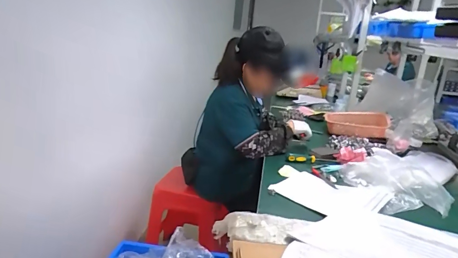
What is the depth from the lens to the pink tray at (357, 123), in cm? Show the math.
Edge pixels: (325, 120), (390, 123)
Real size parallel to the image plane ≈ 30.4 cm
Apparent size = √((390 − 325)² + (123 − 120)²) = 65 px
Focal length ≈ 330 px
Depth = focal length × real size ÷ apparent size = 330 × 30.4 ÷ 65 = 154.3 cm
